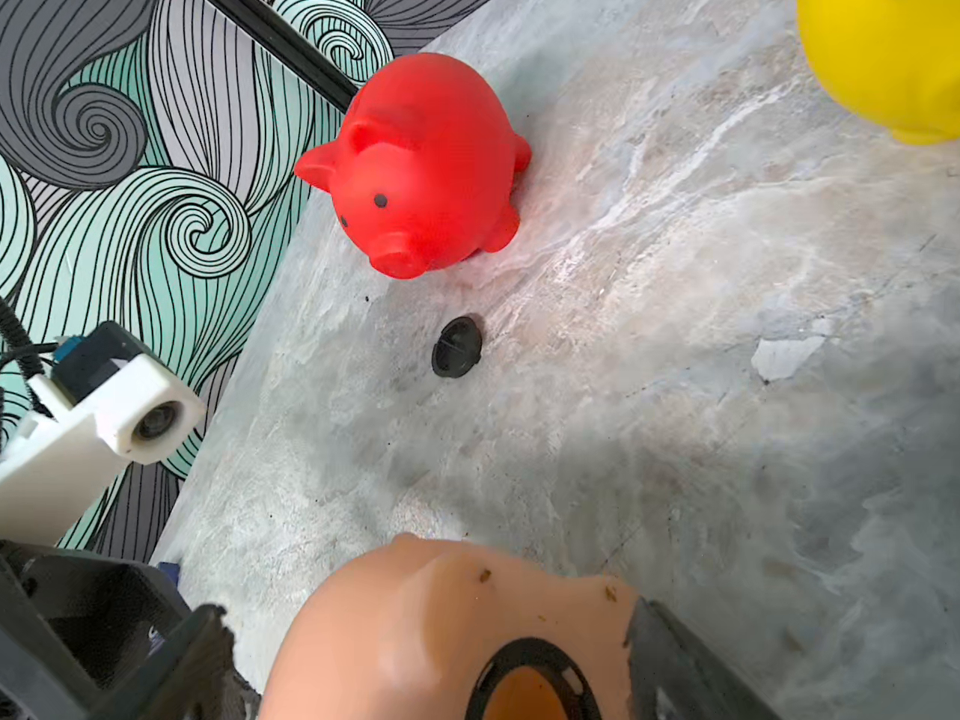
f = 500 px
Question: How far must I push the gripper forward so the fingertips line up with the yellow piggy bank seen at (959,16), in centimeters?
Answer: About 6.8 cm.

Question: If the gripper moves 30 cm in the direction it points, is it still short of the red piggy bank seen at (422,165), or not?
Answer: No.

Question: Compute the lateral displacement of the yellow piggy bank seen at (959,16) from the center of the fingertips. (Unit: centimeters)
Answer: 11.9 cm right.

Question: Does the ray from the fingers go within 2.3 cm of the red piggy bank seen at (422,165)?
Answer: No.

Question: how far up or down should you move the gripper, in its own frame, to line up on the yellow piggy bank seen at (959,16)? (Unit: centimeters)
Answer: 9.8 cm up.

